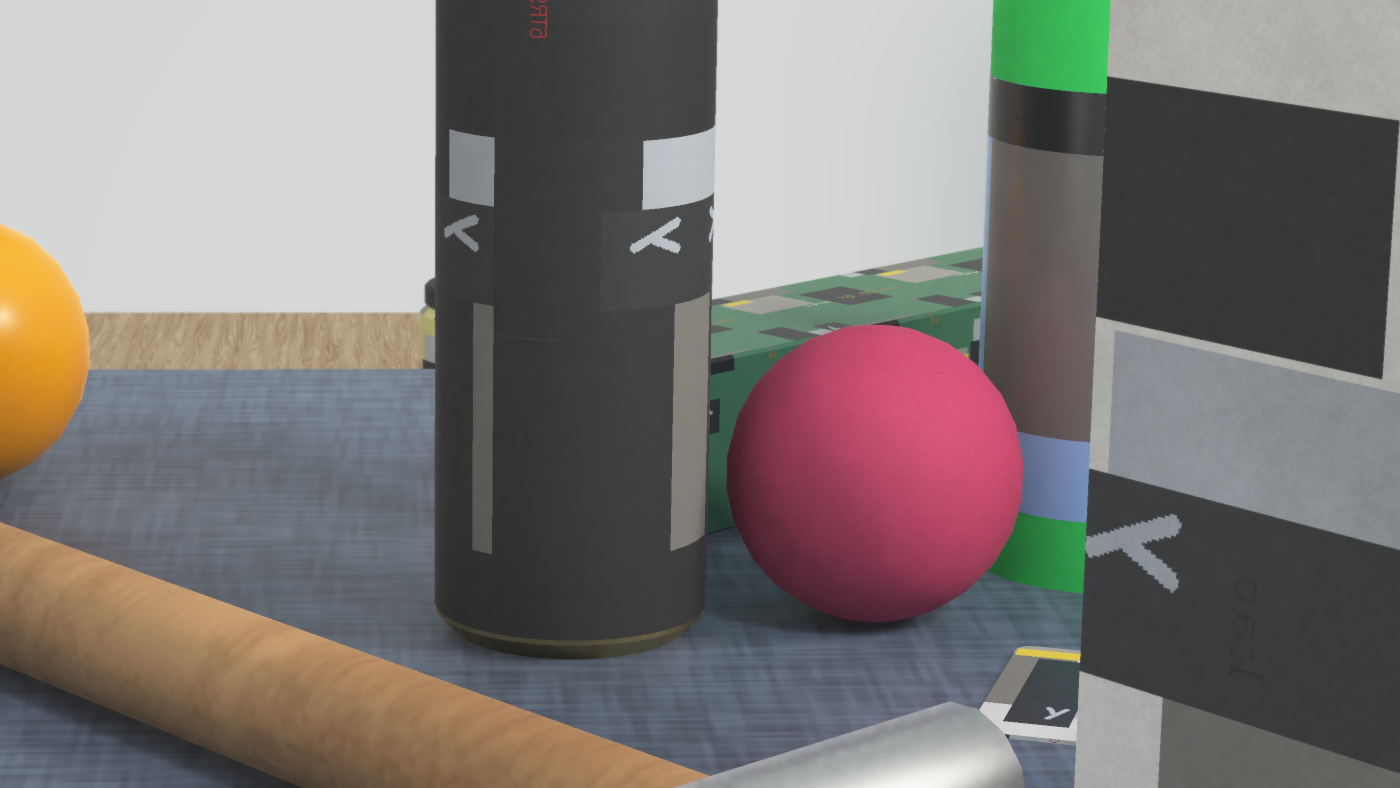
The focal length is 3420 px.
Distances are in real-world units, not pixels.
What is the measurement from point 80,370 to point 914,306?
190mm

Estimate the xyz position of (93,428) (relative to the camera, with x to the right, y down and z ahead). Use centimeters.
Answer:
(-14.6, 0.8, 82.2)

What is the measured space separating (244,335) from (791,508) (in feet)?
14.311

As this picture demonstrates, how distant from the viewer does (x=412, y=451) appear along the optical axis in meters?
0.806

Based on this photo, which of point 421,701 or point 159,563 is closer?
point 421,701

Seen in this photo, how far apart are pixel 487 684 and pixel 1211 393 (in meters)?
0.255

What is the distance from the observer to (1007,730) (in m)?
0.612

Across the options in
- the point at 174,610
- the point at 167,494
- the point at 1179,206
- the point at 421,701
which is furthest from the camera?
the point at 167,494

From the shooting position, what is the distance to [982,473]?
0.654 meters

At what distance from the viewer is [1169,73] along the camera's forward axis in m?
0.404

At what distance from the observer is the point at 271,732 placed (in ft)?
1.850

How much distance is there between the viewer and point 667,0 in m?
0.624

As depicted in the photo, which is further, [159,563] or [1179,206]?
[159,563]

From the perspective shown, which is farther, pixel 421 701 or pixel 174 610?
pixel 174 610

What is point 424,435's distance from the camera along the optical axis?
822mm

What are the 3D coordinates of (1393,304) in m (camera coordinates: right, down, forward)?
(0.078, -0.010, 0.384)

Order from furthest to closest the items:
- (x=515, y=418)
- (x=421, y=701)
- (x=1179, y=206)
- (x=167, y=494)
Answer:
(x=167, y=494), (x=515, y=418), (x=421, y=701), (x=1179, y=206)

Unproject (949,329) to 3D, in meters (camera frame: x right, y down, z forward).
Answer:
(0.057, -0.015, 0.788)

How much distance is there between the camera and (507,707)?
541 millimetres

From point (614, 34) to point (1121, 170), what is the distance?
22.2 cm

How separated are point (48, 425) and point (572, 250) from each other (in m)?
0.176

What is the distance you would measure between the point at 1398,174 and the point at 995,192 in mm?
320

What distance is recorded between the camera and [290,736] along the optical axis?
56.0 cm
